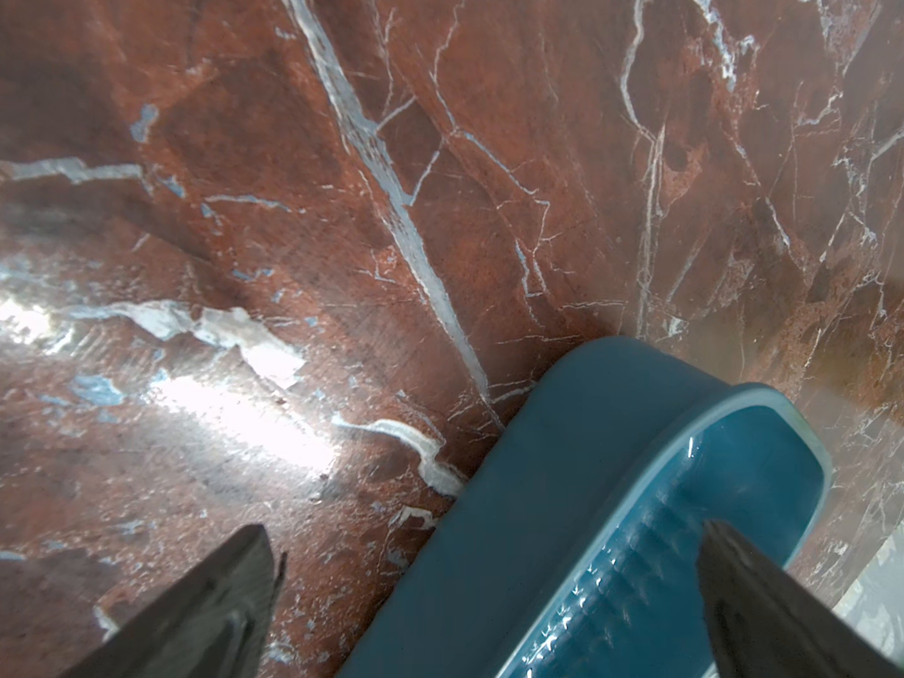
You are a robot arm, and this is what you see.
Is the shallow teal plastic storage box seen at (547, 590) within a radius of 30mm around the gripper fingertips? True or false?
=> false
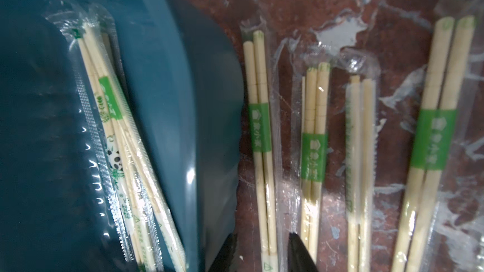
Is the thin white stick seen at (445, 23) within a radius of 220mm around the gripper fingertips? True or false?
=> true
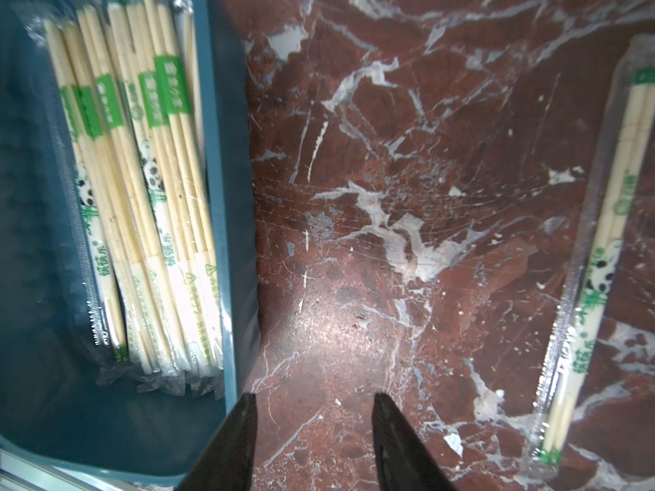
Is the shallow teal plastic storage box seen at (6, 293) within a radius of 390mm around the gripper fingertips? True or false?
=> true
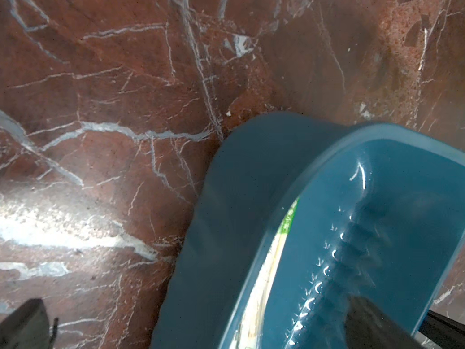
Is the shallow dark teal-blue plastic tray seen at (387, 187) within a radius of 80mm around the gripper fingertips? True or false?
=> false
